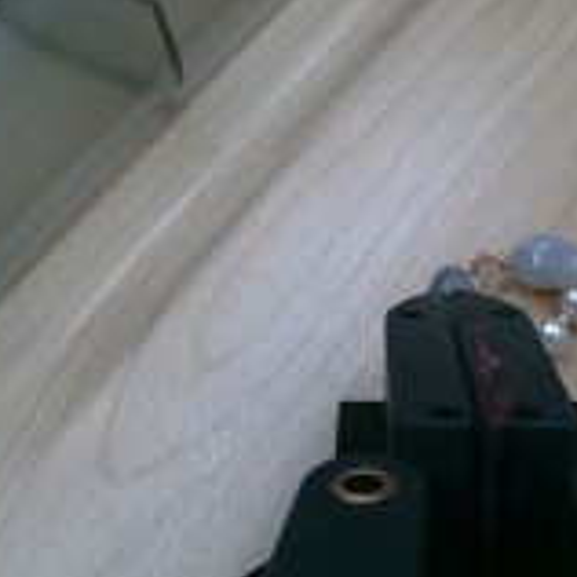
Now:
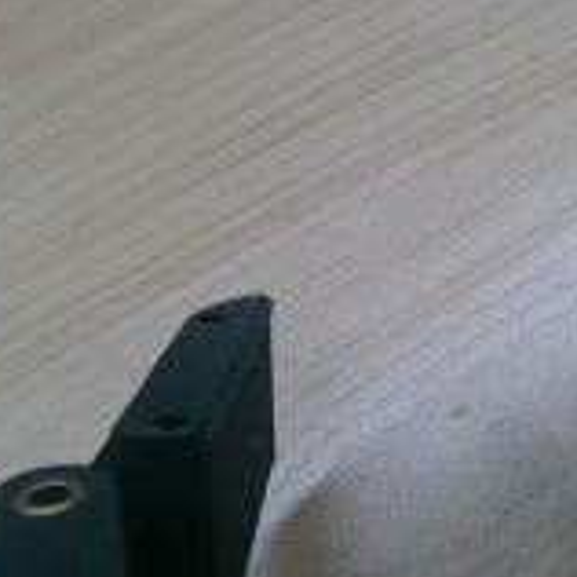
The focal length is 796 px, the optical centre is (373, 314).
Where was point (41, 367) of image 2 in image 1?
out of view
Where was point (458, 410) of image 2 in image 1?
out of view
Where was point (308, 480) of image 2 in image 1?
out of view
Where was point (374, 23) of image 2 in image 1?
out of view
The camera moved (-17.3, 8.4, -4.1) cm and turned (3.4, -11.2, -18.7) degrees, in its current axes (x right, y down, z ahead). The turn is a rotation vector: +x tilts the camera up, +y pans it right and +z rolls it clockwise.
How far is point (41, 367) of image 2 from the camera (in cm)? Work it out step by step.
Same point in image 1: out of view, so can't triangulate
Estimated depth ≈ 13.3 cm
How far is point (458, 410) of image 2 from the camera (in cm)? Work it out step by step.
Same point in image 1: out of view, so can't triangulate
Estimated depth ≈ 12.4 cm
